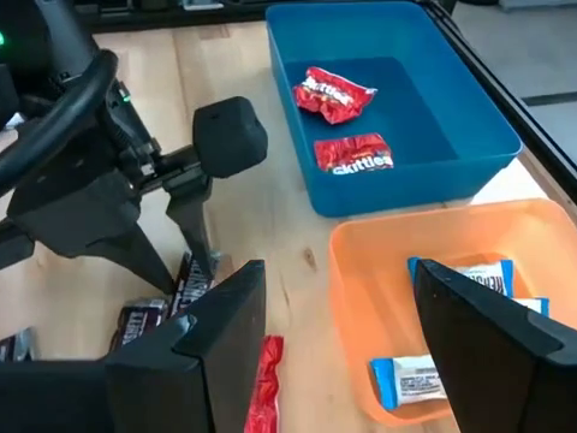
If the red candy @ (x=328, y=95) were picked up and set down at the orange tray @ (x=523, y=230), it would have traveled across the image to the right.
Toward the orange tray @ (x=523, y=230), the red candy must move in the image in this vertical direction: down.
